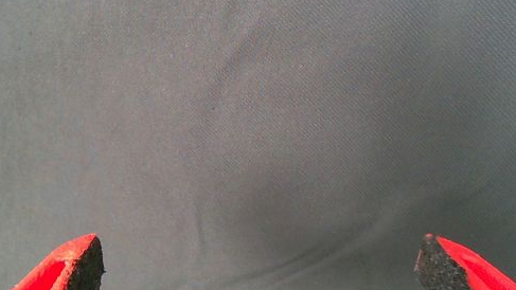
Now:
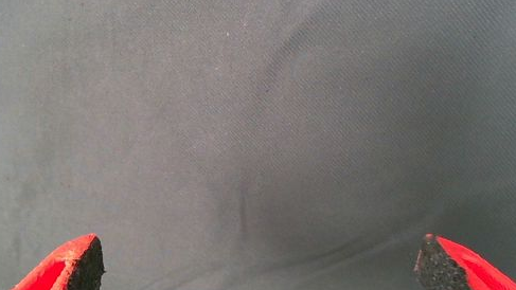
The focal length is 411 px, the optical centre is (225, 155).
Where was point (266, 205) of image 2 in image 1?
[221, 220]
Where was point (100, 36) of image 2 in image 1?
[50, 63]
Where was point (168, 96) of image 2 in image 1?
[119, 118]
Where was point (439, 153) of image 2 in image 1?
[383, 161]
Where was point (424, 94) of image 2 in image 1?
[363, 105]
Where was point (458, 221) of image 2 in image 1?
[407, 227]
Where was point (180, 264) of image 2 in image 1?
[143, 281]
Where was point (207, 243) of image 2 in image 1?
[167, 260]
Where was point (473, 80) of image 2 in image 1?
[408, 89]
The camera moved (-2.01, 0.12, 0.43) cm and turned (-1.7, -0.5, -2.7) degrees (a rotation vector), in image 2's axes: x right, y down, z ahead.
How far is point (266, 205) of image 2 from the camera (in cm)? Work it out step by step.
In image 1: (221, 220)
Lens distortion: small
Corrected for the turn = (221, 220) rotated by (1.7, 0.5, 2.7) degrees = (222, 207)
Shift in x = 222 - 266 = -44 px
Pixels from centre = 222 - 225 = -3 px
Depth = (focal length * move right - pixels from centre * move ahead) / shift = (411 * (-2.01) - (-3) * 0.43) / (-44) = (-826.11 - (-1.29)) / (-44) = -824.82 / (-44) = 18.7 cm
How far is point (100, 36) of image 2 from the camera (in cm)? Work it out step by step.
In image 1: (50, 63)
Lens distortion: small
Corrected for the turn = (50, 63) rotated by (1.7, 0.5, 2.7) degrees = (58, 42)
Shift in x = 58 - 100 = -42 px
Pixels from centre = 58 - 225 = -167 px
Depth = (focal length * move right - pixels from centre * move ahead) / shift = (411 * (-2.01) - (-167) * 0.43) / (-42) = (-826.11 - (-71.81)) / (-42) = -754.3 / (-42) = 18.0 cm
